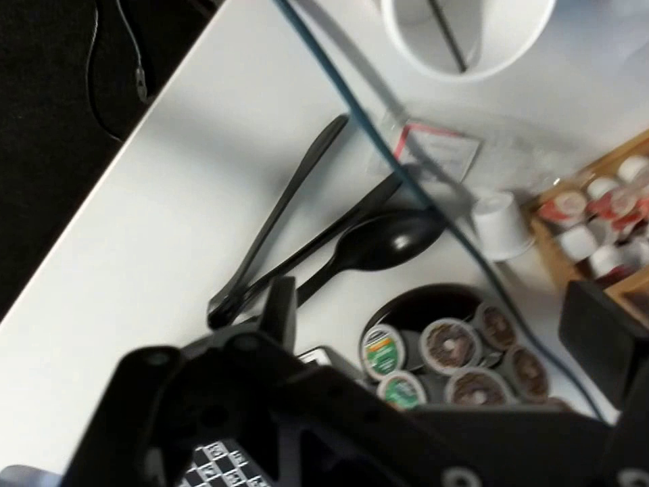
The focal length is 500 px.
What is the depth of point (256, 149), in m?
0.40
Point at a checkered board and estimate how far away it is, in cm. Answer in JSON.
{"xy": [222, 469], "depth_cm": 54.5}
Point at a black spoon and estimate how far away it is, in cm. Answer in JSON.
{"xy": [393, 235], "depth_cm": 41.6}
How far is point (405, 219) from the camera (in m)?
0.41
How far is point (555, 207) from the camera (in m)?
0.44
